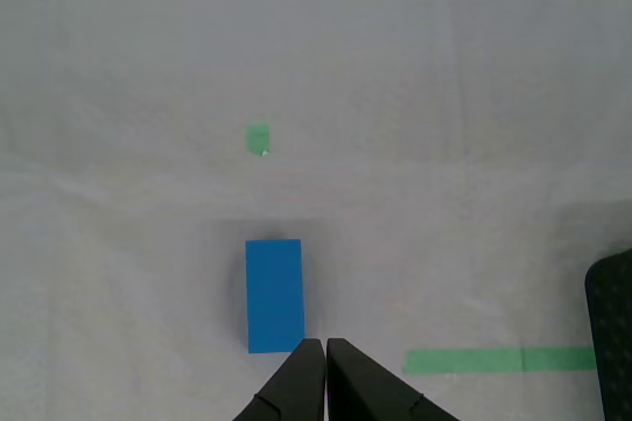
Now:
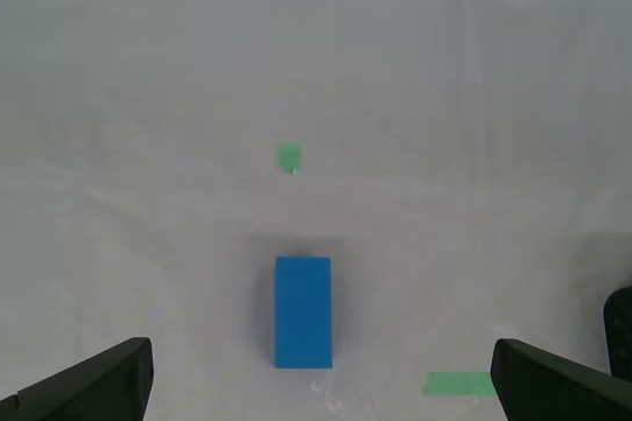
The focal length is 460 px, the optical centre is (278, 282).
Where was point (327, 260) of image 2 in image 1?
[297, 242]
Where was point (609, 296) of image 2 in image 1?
[590, 267]
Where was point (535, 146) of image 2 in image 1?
[511, 116]
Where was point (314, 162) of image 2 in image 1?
[284, 143]
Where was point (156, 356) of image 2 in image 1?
[130, 345]
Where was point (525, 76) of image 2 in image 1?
[498, 45]
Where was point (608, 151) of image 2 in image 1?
[585, 118]
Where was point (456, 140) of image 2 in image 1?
[429, 114]
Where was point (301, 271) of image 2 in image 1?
[270, 253]
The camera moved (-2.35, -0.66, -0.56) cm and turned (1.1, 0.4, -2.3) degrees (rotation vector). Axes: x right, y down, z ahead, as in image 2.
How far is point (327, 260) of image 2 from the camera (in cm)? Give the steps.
In image 1: (297, 242)
Lens distortion: small
With the camera's turn undone = (297, 242) rotated by (-1.1, -0.4, 2.3) degrees = (295, 252)
Shift in x = 295 - 327 = -32 px
Pixels from centre = 295 - 278 = 17 px
Depth = (focal length · move right - pixels from centre · move ahead) / shift = (460 · (-2.35) - 17 · (-0.56)) / (-32) = (-1081 - (-9.52)) / (-32) = -1071.48 / (-32) = 33.5 cm
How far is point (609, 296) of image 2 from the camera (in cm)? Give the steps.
In image 1: (590, 267)
Lens distortion: small
With the camera's turn undone = (590, 267) rotated by (-1.1, -0.4, 2.3) degrees = (585, 288)
Shift in x = 585 - 609 = -24 px
Pixels from centre = 585 - 278 = 307 px
Depth = (focal length · move right - pixels from centre · move ahead) / shift = (460 · (-2.35) - 307 · (-0.56)) / (-24) = (-1081 - (-171.92)) / (-24) = -909.08 / (-24) = 37.9 cm
